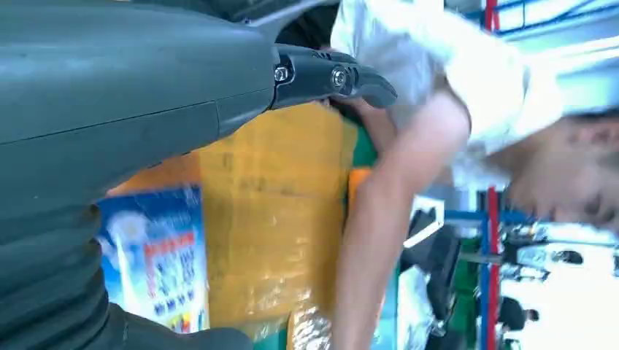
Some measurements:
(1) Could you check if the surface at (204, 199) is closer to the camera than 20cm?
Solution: Nope
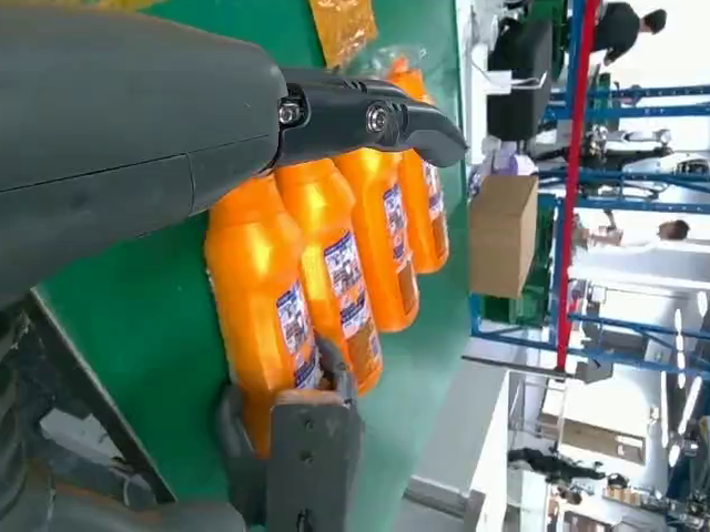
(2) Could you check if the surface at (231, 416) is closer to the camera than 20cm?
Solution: Nope
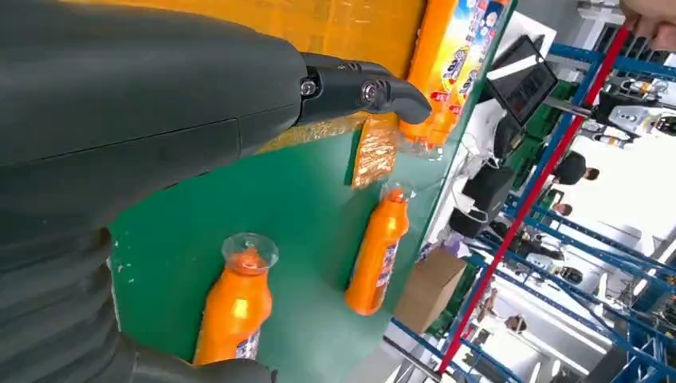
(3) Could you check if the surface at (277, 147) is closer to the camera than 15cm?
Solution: Nope
